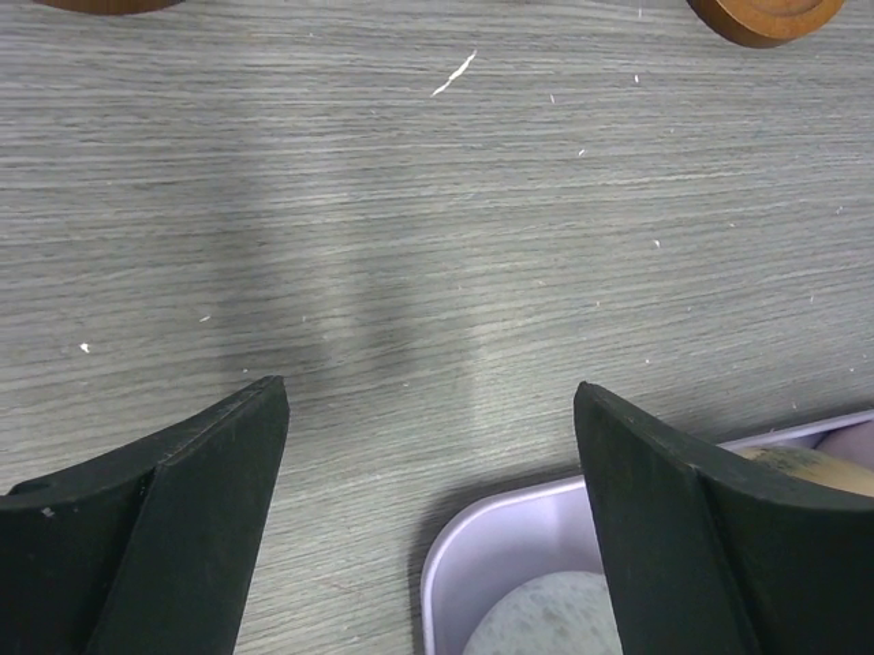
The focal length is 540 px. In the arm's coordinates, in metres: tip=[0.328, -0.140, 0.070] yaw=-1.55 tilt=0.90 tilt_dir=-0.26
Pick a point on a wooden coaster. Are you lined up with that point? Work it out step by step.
Wooden coaster: at (757, 23)
Going straight down, the gripper lands at: (382, 370)
Gap right in the picture ~ 0.161 m
Gap up in the picture ~ 0.150 m
Picture right, in the arm's axes = (cos(yaw), sin(yaw)) = (cos(-1.55), sin(-1.55)) = (0.021, -1.000)
Picture up, in the arm's axes = (-sin(yaw), cos(yaw)) = (1.000, 0.021)
Move = gap right * picture right + gap up * picture up = 0.161 * (0.021, -1.000) + 0.150 * (1.000, 0.021) = (0.153, -0.158) m
Target = tip + move = (0.328, -0.140) + (0.153, -0.158) = (0.481, -0.298) m
Distance to move = sqrt(0.153**2 + (-0.158)**2) = 0.220 m
Lined up (within 0.02 m)? 0.220 >= 0.02, so no
